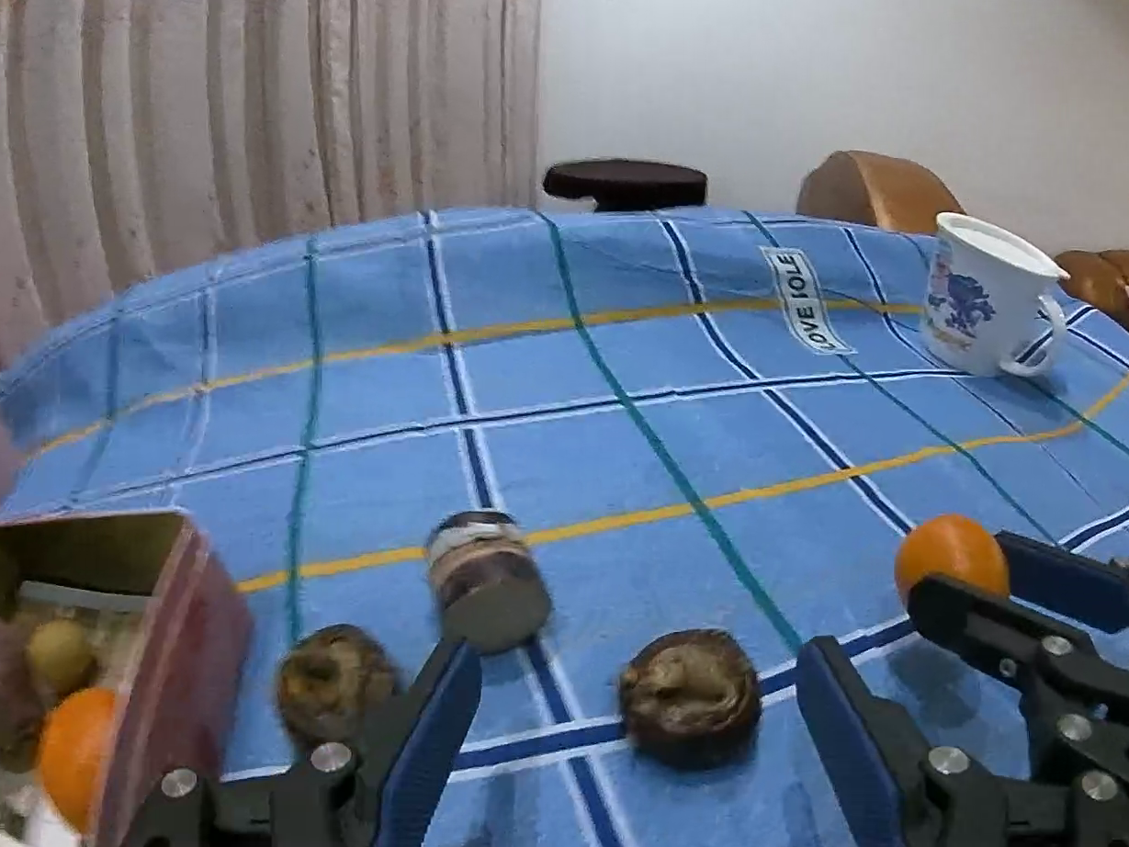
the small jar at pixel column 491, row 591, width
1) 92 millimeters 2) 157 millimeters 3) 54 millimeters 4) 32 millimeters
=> 4
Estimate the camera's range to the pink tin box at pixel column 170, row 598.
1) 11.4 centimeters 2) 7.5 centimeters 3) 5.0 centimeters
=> 1
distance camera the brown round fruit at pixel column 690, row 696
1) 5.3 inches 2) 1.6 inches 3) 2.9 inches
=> 1
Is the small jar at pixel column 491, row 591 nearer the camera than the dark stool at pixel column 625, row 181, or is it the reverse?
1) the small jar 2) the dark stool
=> 1
